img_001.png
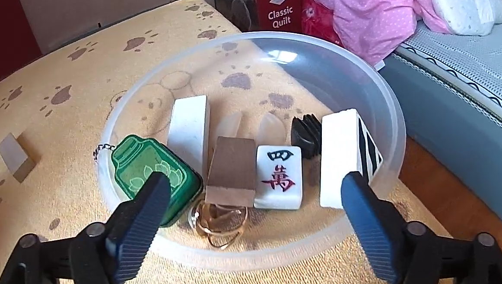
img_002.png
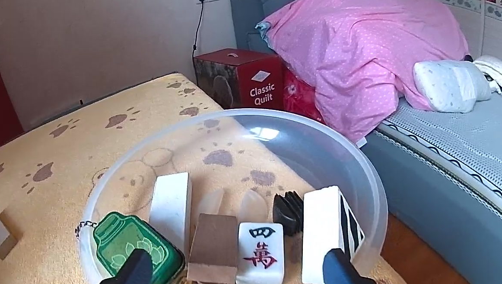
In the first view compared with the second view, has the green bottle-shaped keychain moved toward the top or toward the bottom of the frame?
toward the top
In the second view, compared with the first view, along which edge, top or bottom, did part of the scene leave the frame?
bottom
